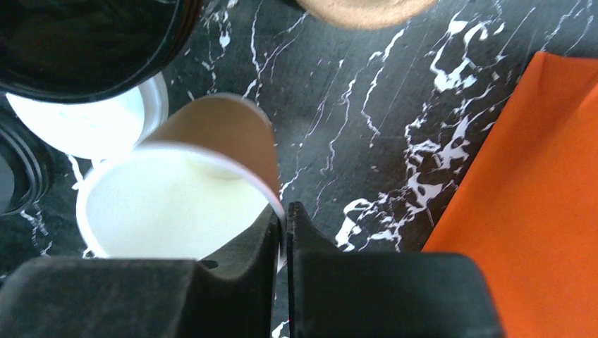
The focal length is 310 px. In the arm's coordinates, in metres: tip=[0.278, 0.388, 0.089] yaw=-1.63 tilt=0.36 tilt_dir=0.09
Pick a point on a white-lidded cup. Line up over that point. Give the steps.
White-lidded cup: pixel (171, 198)
Where the gripper would land: (292, 147)
Gap right in the picture: about -0.056 m
Gap up in the picture: about 0.004 m
Picture right, in the arm's axes = (cos(yaw), sin(yaw)) = (cos(-1.63), sin(-1.63)) = (-0.059, -0.998)
Picture up, in the arm's axes = (-sin(yaw), cos(yaw)) = (0.998, -0.059)
Move = gap right * picture right + gap up * picture up = -0.056 * (-0.059, -0.998) + 0.004 * (0.998, -0.059) = (0.007, 0.056) m
Target = tip + move = (0.278, 0.388) + (0.007, 0.056) = (0.285, 0.444) m
Distance to move = sqrt(0.007^2 + 0.056^2) = 0.056 m
Already lined up (within 0.02 m)? 0.056 >= 0.02, so no
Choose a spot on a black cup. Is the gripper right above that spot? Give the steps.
Black cup: pixel (86, 47)
Where the gripper would land: (292, 147)
Gap right in the picture: about -0.066 m
Gap up in the picture: about 0.075 m
Picture right, in the arm's axes = (cos(yaw), sin(yaw)) = (cos(-1.63), sin(-1.63)) = (-0.059, -0.998)
Picture up, in the arm's axes = (-sin(yaw), cos(yaw)) = (0.998, -0.059)
Move = gap right * picture right + gap up * picture up = -0.066 * (-0.059, -0.998) + 0.075 * (0.998, -0.059) = (0.079, 0.061) m
Target = tip + move = (0.278, 0.388) + (0.079, 0.061) = (0.357, 0.449) m
Distance to move = sqrt(0.079^2 + 0.061^2) = 0.100 m
Lined up (within 0.02 m)? 0.100 >= 0.02, so no
